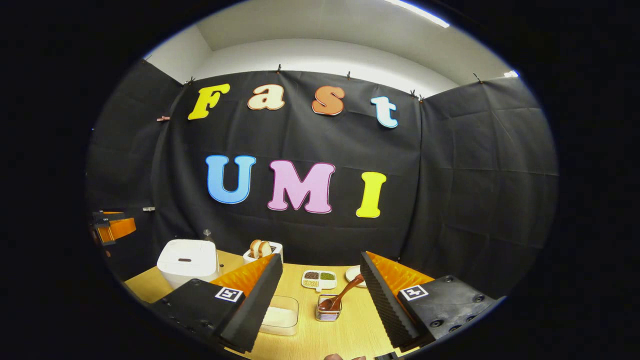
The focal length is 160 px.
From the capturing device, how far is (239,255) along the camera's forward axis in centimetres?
83.0

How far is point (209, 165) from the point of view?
757 millimetres

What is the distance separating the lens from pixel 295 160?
2.873ft

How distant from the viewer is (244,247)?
0.840 meters

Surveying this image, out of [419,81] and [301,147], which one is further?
[419,81]

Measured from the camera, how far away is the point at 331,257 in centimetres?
88.3

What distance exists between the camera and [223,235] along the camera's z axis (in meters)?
0.807

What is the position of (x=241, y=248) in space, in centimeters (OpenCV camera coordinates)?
(-49.5, 46.5, 83.7)

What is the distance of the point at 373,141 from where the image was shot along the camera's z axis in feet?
3.025

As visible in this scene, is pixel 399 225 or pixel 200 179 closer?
pixel 200 179

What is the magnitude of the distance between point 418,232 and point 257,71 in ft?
5.436

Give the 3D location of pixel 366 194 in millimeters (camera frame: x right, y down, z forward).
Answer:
(266, 74, 907)

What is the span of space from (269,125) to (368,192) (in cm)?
73.5

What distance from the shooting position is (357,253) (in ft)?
2.945

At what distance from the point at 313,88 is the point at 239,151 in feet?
2.123

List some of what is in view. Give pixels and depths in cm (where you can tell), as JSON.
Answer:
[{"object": "spoon", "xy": [351, 285], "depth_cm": 40.2}, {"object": "rice tub", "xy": [280, 316]}, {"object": "holder", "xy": [327, 314]}, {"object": "cooker", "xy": [187, 261]}, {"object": "desk", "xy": [320, 339]}]

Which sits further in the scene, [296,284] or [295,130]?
[295,130]

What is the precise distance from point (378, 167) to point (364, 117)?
14.60 inches
